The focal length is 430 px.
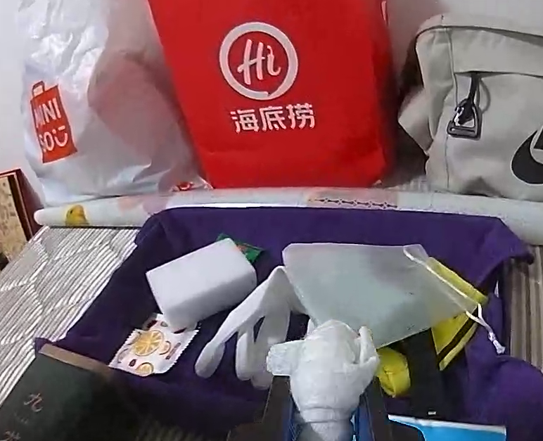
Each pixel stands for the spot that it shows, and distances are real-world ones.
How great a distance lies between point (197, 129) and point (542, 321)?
0.415 m

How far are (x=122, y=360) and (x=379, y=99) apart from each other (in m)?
0.340

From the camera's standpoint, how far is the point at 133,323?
1.201 ft

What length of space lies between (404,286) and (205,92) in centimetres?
32.2

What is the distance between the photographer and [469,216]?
1.104ft

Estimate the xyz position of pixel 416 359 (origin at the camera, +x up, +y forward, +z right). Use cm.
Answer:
(-8.4, 24.3, 8.8)

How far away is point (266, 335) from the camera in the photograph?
0.930 ft

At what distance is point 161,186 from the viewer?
52.5 centimetres

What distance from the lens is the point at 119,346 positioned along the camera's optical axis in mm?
344

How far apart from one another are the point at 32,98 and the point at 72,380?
40.5 centimetres

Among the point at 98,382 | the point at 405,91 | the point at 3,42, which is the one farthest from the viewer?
the point at 3,42

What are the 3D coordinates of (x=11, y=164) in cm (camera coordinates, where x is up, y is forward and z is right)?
(14.2, 84.3, -58.5)

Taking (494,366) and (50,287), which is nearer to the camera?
(494,366)

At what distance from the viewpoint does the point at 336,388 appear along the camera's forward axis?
0.324 ft

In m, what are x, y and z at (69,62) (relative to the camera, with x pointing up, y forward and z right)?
(0.192, 0.451, -0.242)

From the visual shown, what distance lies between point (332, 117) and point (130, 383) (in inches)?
12.28

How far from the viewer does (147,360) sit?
0.318 metres

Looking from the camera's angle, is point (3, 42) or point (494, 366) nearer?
point (494, 366)

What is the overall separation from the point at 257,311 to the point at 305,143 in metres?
0.235

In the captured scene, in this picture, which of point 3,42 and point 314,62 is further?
point 3,42

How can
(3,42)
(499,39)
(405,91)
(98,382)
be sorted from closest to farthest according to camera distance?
(98,382), (499,39), (405,91), (3,42)

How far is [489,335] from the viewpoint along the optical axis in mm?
245

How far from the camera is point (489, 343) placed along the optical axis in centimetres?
24.1
